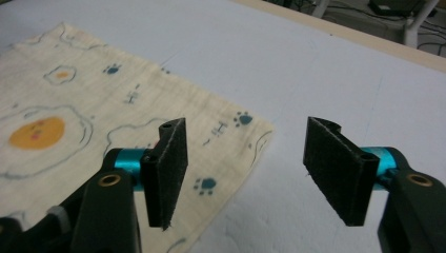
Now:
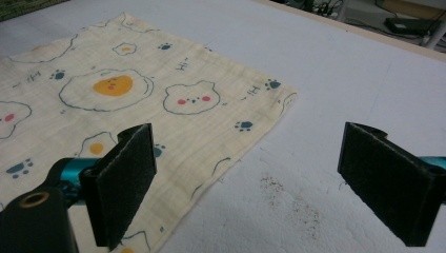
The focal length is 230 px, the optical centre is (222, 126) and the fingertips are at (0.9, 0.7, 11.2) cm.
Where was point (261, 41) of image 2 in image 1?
[231, 55]
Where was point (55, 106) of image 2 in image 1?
out of view
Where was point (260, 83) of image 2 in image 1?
[228, 118]
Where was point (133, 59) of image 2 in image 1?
[69, 90]
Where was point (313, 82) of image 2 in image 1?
[293, 112]
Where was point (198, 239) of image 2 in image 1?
out of view
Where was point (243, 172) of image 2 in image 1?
out of view
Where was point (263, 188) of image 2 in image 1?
out of view
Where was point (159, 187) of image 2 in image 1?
out of view
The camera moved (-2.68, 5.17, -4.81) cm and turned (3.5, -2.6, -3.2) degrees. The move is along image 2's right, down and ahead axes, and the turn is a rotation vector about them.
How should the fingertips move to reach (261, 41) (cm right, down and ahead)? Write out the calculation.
Same point in image 1: (231, 55)
Lens distortion: small
Without the rotation = (231, 55) rotated by (-3.5, 2.6, 3.2) degrees = (245, 71)
Parallax in y = 71 - 41 = 30 px
Pixels from centre = 71 - 126 = -55 px
Depth = (focal length * move down - pixels from centre * move ahead) / parallax = (230 * 5.17 - (-55) * (-4.81)) / 30 = (1189.1 - 264.55) / 30 = 924.55 / 30 = 30.8 cm
Right of the camera = (x - centre x) * depth / focal length = (261 - 222) * 30.8 / 230 = 5.2 cm
Down from the camera = (y - centre y) * depth / focal length = (41 - 126) * 30.8 / 230 = -11.4 cm
From the fingertips = (right, down, depth) - fingertips = (5.2, -11.4, 30.8) - (0.9, 0.7, 11.2) = (4.3, -12.1, 19.6) cm
Is that point where the fingertips would close? no
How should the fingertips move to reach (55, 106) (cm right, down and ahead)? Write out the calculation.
Same point in image 1: out of view, so can't triangulate
Depth by eye: about 21.7 cm
Right of the camera: about -16.0 cm
Down from the camera: about -1.8 cm
From the fingertips = (right, down, depth) - fingertips = (-16.0, -1.8, 21.7) - (0.9, 0.7, 11.2) = (-16.9, -2.5, 10.5) cm
Is that point where the fingertips would close? no
